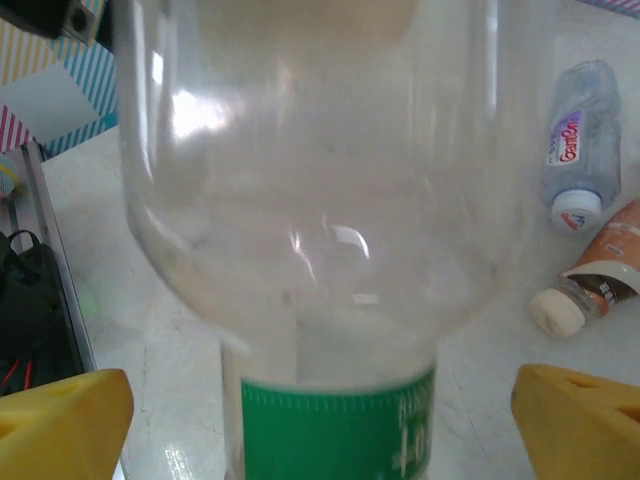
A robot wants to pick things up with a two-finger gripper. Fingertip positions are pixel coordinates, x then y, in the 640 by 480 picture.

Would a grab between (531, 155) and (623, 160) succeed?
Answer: Yes

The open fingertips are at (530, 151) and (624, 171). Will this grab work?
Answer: Yes

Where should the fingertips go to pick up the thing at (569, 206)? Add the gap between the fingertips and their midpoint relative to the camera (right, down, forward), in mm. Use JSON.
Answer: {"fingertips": [[531, 141], [625, 151]], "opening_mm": 73, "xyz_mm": [232, -84, 345]}

